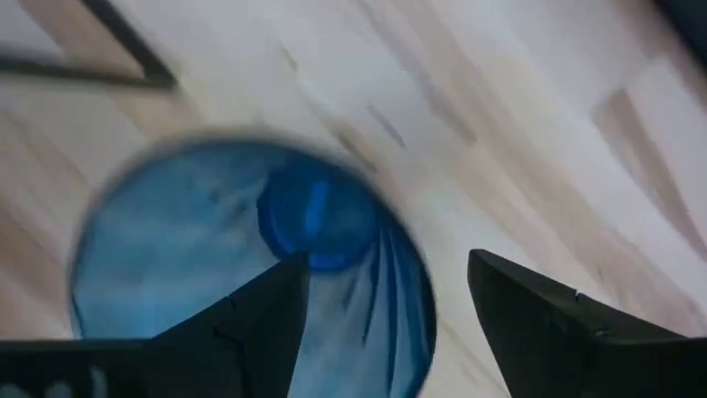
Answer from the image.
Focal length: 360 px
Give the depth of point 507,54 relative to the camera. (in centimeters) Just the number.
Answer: 17.6
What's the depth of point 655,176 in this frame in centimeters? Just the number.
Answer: 18.2
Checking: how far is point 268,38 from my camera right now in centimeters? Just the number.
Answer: 18.2
